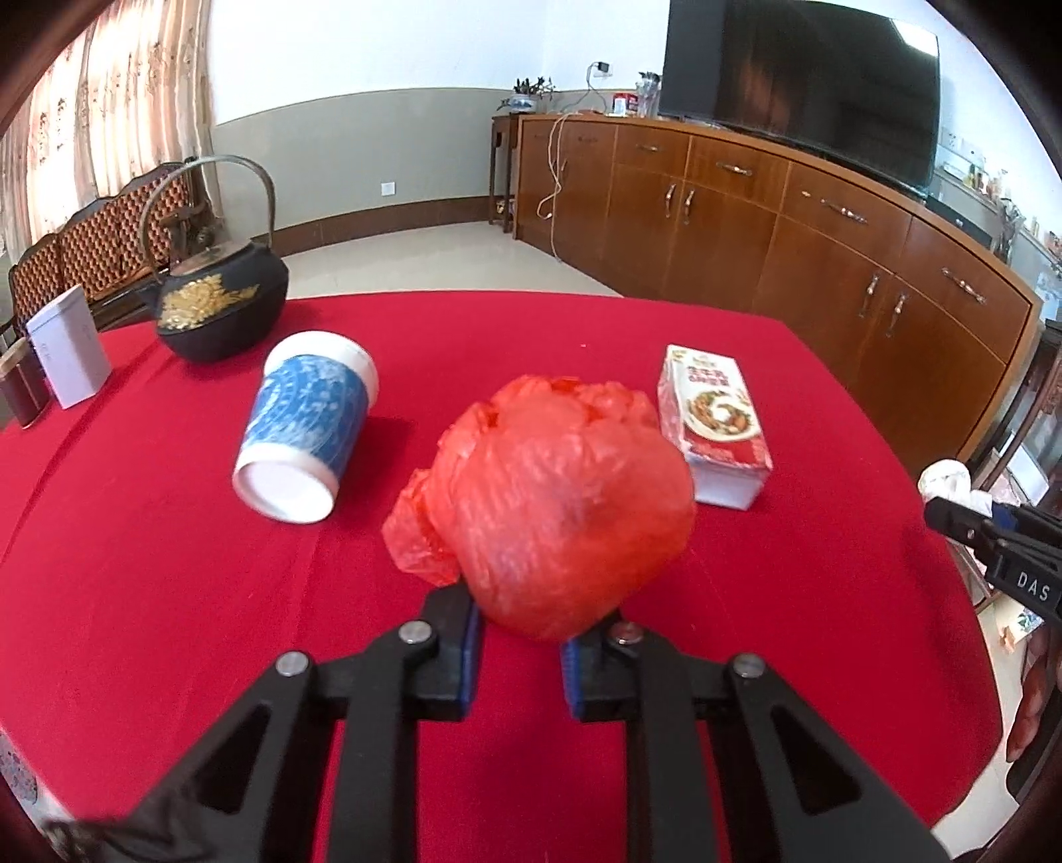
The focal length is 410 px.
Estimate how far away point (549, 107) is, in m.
1.742
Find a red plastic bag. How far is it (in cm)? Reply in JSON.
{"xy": [555, 496], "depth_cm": 7.6}
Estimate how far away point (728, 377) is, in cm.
23.4
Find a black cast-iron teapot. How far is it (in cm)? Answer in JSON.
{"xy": [219, 301], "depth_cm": 25.2}
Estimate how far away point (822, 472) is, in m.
0.227
